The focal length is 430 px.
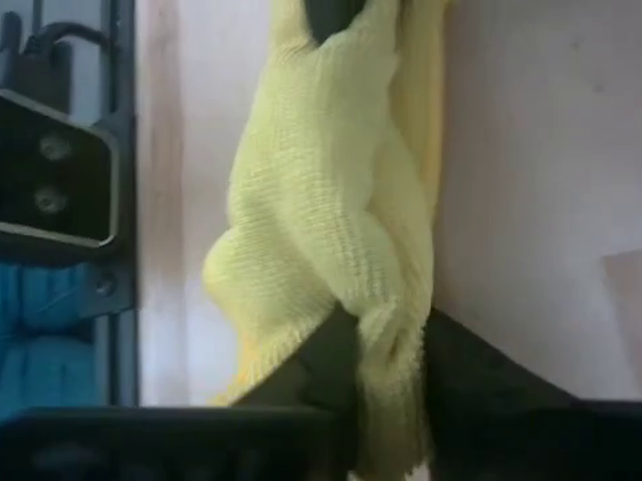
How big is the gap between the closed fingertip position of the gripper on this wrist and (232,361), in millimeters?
45

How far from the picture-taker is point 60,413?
0.118ft

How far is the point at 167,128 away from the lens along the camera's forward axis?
15.2cm

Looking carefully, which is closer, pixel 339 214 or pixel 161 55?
pixel 339 214

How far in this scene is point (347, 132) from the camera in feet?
0.345

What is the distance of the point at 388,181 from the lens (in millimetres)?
106

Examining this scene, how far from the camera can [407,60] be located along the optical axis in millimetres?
115

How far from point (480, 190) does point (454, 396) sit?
0.056 m

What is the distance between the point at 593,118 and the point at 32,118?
5.93 inches

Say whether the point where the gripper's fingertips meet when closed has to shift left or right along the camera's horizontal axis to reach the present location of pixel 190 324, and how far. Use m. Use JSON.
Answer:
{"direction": "left", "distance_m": 0.054}

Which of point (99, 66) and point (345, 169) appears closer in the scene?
point (345, 169)

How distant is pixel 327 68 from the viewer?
107mm

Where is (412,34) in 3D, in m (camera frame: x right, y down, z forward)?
(0.025, -0.056, 0.116)

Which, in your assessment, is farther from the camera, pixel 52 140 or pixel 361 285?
pixel 52 140

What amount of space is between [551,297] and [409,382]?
0.126 ft

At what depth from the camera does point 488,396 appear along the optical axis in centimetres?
6.0

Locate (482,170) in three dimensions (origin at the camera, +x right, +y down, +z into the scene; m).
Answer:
(0.040, -0.017, 0.105)

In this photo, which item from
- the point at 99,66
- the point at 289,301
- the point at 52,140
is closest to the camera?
the point at 289,301

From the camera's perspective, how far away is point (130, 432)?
36 mm

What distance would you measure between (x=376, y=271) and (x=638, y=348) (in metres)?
0.056

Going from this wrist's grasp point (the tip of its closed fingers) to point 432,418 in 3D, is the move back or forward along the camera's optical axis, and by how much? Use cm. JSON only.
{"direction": "back", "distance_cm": 3.1}

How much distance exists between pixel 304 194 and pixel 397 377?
46 mm

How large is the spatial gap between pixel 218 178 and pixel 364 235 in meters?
0.063

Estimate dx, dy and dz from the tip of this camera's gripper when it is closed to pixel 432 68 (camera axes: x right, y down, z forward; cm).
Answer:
(1.5, -6.5, 0.6)

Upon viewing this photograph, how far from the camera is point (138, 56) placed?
0.166m

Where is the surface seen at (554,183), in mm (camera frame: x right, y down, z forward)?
(54, -13, 97)

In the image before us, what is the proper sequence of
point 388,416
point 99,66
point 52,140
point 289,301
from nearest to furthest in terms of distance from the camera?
point 388,416 < point 289,301 < point 52,140 < point 99,66
